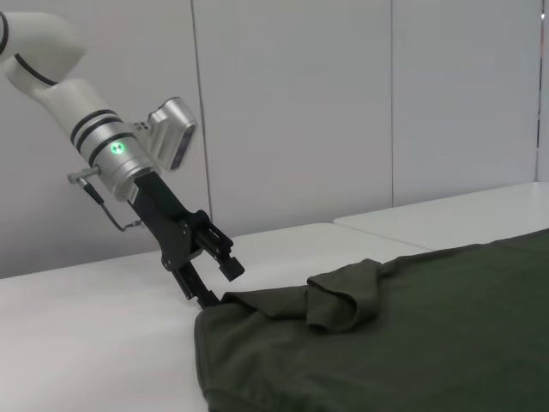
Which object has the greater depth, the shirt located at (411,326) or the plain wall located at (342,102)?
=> plain wall
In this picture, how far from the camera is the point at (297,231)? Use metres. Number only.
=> 0.927
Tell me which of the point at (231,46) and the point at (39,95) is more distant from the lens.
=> point at (231,46)
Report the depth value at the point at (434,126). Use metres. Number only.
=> 1.123
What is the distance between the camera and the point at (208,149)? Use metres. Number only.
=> 0.914
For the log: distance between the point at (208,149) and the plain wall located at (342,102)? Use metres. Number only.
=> 0.287
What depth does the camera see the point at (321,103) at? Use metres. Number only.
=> 0.995
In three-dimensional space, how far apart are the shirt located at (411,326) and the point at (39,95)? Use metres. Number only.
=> 0.460
